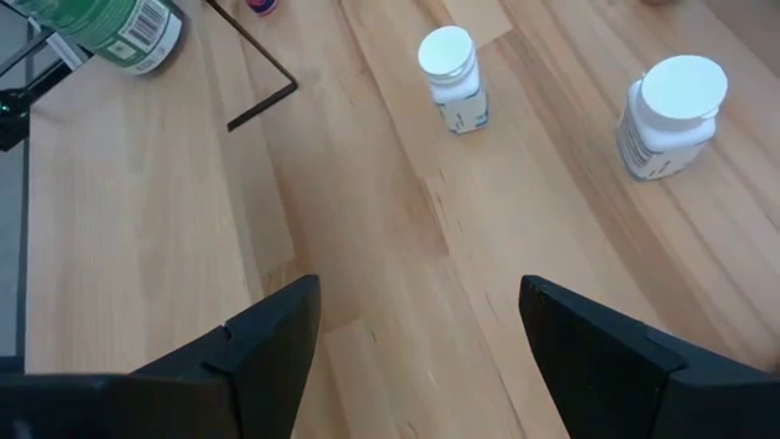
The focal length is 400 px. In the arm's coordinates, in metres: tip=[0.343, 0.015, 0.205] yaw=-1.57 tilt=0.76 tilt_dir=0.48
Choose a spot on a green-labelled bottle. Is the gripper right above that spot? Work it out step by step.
Green-labelled bottle: at (116, 29)
Spot straight below the gripper: (515, 324)
Offset right in the image: about -0.216 m
Offset up in the image: about 0.186 m
Image right, in the arm's axes = (cos(yaw), sin(yaw)) = (cos(-1.57), sin(-1.57)) = (0.001, -1.000)
Image up, in the arm's axes = (-sin(yaw), cos(yaw)) = (1.000, 0.001)
Move = offset right * image right + offset up * image up = -0.216 * (0.001, -1.000) + 0.186 * (1.000, 0.001) = (0.186, 0.216) m
Target = tip + move = (0.343, 0.015) + (0.186, 0.216) = (0.529, 0.231) m
Length of the move = sqrt(0.186^2 + 0.216^2) = 0.285 m
Lined up (within 0.02 m)? 0.285 >= 0.02, so no
